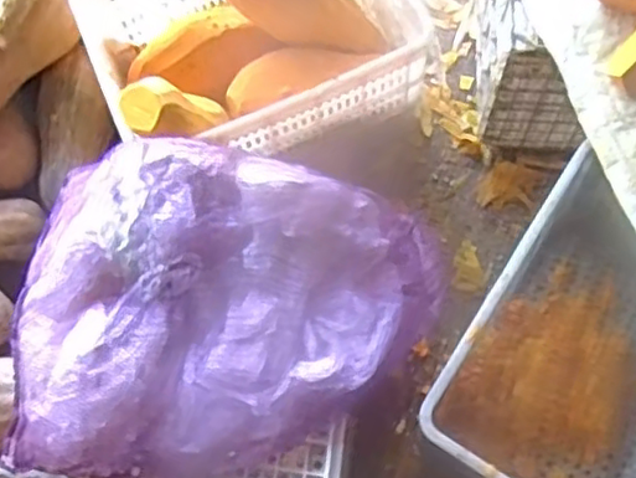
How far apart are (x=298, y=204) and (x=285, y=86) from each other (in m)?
0.379

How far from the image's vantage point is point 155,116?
1.075 metres

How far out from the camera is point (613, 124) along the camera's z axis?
1042 millimetres

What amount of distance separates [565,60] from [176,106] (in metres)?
0.545

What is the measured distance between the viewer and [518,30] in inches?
43.79

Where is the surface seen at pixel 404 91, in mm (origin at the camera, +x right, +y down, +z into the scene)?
(145, -240, 1277)

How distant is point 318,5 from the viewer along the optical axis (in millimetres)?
1256

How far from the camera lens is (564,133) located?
1.303 metres

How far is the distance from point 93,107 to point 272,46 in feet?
1.066

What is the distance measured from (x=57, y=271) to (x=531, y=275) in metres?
0.764

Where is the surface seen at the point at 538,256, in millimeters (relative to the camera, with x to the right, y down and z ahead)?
(385, 32, 1320)

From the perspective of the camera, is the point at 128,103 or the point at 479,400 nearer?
the point at 128,103

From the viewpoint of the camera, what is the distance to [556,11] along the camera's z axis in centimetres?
109.4

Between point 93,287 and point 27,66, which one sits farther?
point 27,66

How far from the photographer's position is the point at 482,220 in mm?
1351

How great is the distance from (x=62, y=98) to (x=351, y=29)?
19.97 inches

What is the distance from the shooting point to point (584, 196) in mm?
1295

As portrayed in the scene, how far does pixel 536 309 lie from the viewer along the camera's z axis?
1277 millimetres

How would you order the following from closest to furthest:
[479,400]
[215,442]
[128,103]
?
[215,442]
[128,103]
[479,400]

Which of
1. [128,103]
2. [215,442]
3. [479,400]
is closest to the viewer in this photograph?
[215,442]

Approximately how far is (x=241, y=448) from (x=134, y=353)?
181mm

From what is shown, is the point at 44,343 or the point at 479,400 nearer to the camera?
the point at 44,343

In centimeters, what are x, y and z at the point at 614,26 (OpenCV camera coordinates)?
(41.6, -29.4, 107.8)
